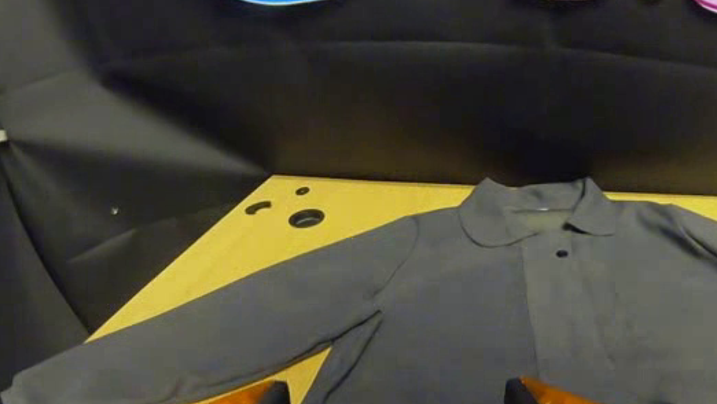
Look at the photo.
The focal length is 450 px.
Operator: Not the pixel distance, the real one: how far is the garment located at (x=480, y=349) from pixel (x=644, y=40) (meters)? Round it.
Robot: 0.43 meters
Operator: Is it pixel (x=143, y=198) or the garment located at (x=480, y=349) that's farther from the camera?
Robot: pixel (x=143, y=198)
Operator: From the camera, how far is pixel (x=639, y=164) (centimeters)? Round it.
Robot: 53 centimeters
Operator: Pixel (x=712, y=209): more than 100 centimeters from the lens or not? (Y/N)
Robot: N
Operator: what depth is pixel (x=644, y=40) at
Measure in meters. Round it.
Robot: 0.40 meters
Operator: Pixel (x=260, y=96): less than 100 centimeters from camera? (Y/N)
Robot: Y
